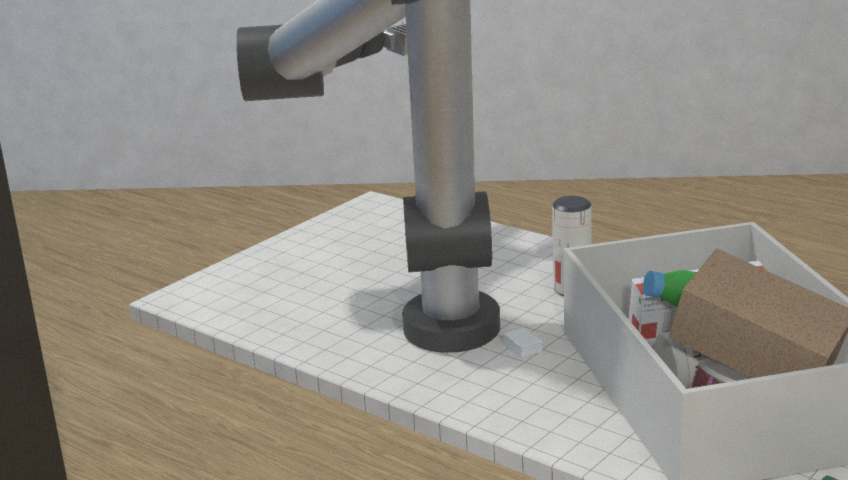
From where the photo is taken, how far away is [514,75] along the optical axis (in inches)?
166.19

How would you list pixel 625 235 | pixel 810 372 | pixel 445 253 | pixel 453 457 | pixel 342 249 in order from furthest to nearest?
pixel 625 235 > pixel 453 457 > pixel 342 249 > pixel 445 253 > pixel 810 372

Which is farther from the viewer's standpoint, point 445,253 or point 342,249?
point 342,249

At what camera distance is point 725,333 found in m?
1.341

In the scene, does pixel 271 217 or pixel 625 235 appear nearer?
pixel 625 235

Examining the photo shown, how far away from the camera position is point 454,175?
151.6cm

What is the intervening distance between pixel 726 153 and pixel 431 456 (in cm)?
195.0

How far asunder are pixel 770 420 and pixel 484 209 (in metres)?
0.456

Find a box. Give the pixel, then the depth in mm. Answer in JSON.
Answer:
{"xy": [757, 319], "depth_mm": 1316}

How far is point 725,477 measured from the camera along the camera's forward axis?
1297 millimetres

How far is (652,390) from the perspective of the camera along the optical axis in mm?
1330

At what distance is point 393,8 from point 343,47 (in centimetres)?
12.7

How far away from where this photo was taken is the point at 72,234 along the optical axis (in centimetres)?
413.3

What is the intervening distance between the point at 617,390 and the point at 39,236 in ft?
10.103

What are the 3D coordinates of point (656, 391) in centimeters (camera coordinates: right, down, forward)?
(24.6, 16.0, 131.9)

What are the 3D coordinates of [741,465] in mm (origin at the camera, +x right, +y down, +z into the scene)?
(329, 234, 1295)

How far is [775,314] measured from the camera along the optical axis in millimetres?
1326

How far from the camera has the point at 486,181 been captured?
4.377 m
